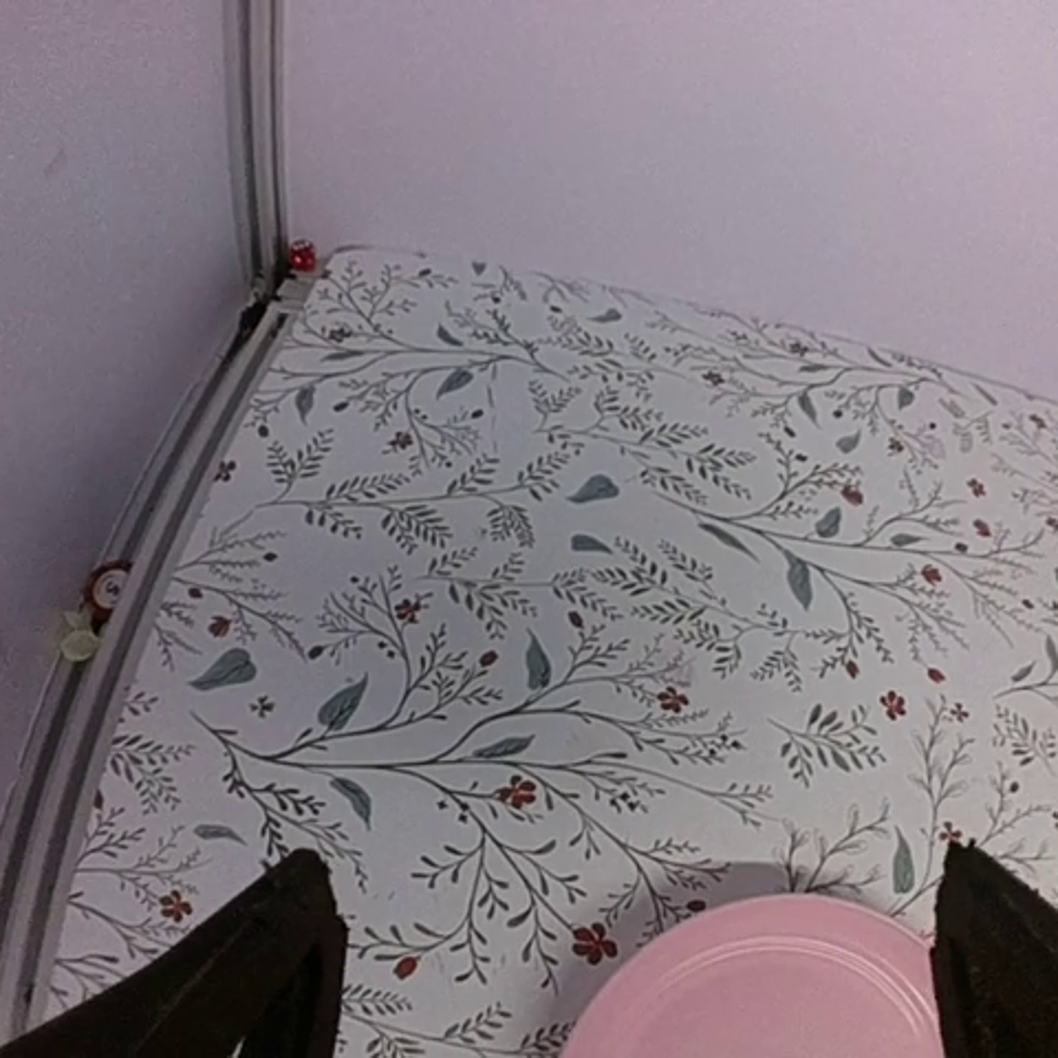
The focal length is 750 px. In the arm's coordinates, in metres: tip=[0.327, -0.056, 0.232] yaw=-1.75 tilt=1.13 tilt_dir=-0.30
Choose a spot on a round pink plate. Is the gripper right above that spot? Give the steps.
Round pink plate: pixel (770, 975)
Going straight down, the gripper lands at: (504, 980)
Offset right in the image ≈ 0.112 m
Offset up in the image ≈ 0.002 m
Image right, in the arm's axes = (cos(yaw), sin(yaw)) = (cos(-1.75), sin(-1.75)) = (-0.178, -0.984)
Image up, in the arm's axes = (-sin(yaw), cos(yaw)) = (0.984, -0.178)
Move = offset right * image right + offset up * image up = 0.112 * (-0.178, -0.984) + 0.002 * (0.984, -0.178) = (-0.018, -0.111) m
New position = tip + move = (0.327, -0.056) + (-0.018, -0.111) = (0.309, -0.167) m
Length of the move = sqrt((-0.018)^2 + (-0.111)^2) = 0.112 m
Lined up (within 0.02 m)? 0.112 >= 0.02, so no
